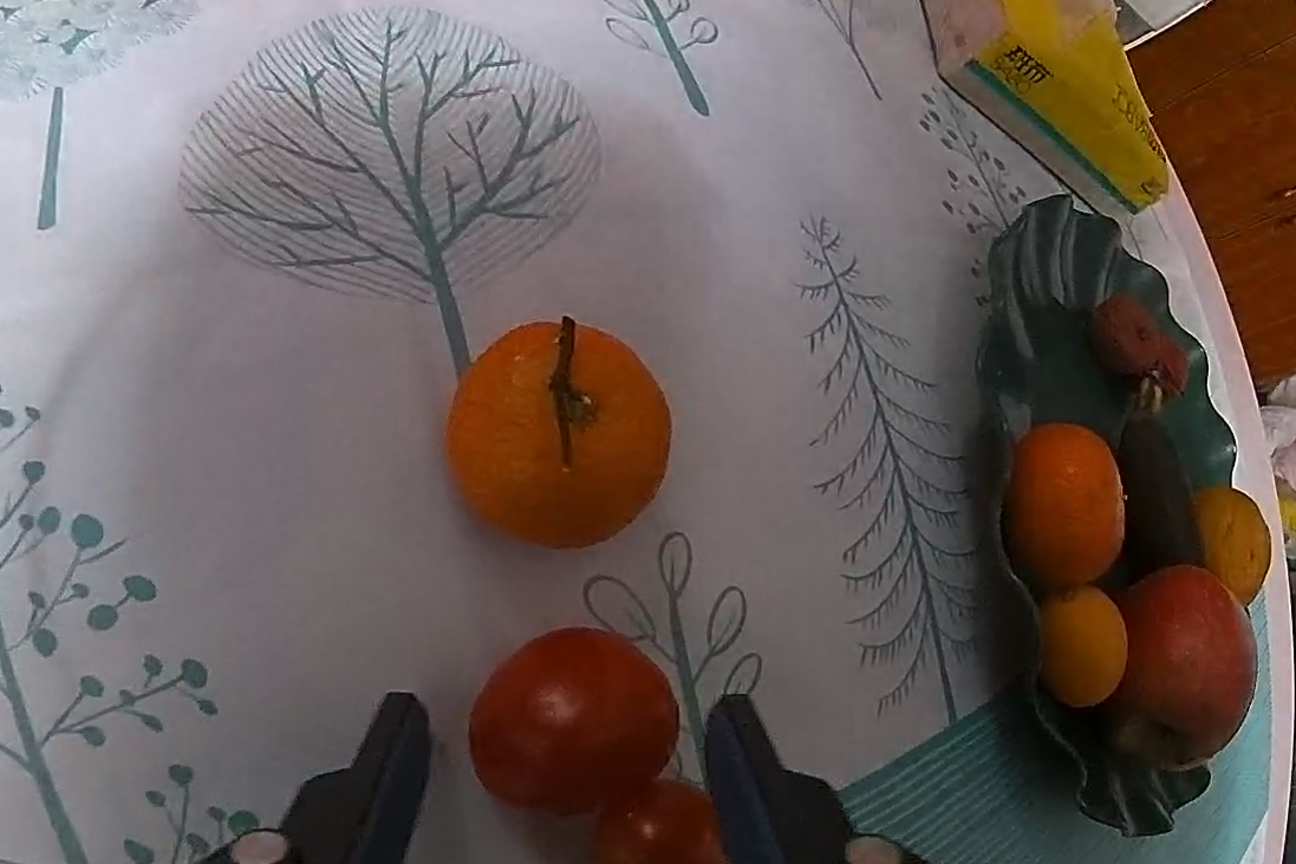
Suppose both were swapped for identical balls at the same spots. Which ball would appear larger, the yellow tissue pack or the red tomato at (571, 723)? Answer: The red tomato
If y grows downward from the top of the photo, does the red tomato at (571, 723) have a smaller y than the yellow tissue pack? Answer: No
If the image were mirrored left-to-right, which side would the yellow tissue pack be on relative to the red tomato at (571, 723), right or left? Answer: Left
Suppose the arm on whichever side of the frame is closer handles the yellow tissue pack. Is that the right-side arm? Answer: Yes
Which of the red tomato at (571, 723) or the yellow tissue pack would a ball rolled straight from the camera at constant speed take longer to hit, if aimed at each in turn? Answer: The yellow tissue pack
